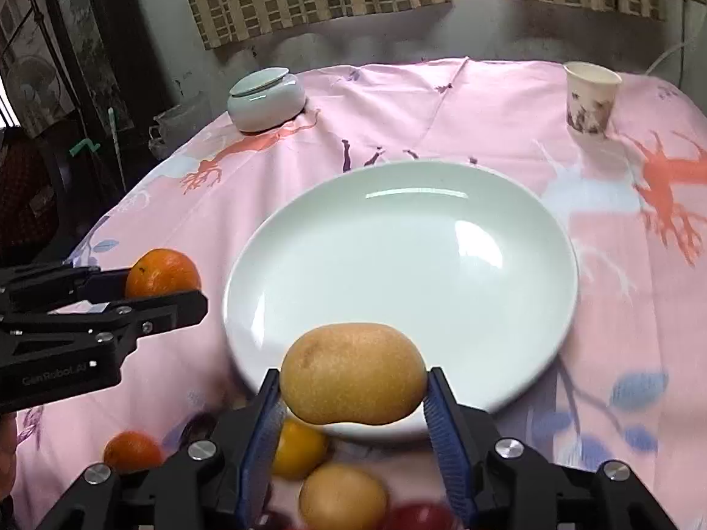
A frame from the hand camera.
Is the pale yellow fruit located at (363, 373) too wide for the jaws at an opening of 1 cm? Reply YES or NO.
YES
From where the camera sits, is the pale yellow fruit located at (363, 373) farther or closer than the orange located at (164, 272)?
closer
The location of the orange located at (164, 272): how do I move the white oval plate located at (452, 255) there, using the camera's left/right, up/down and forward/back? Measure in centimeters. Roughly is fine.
left: 17; down: 2; back: 11
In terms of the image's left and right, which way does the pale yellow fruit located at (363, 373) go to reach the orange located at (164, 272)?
left
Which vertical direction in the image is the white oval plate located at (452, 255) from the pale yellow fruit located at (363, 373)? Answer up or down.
up
